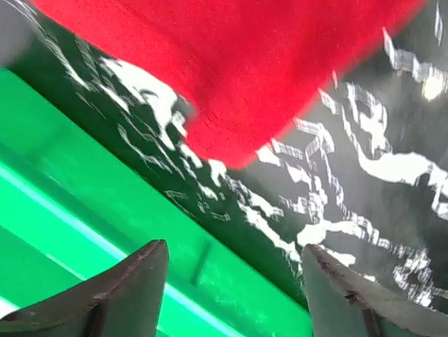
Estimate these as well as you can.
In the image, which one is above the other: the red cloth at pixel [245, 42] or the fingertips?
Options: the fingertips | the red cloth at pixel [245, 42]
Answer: the red cloth at pixel [245, 42]
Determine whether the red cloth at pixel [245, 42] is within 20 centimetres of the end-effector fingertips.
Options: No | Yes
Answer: Yes
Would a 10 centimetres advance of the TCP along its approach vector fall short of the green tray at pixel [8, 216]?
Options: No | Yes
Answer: Yes
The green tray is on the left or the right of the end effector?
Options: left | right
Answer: left
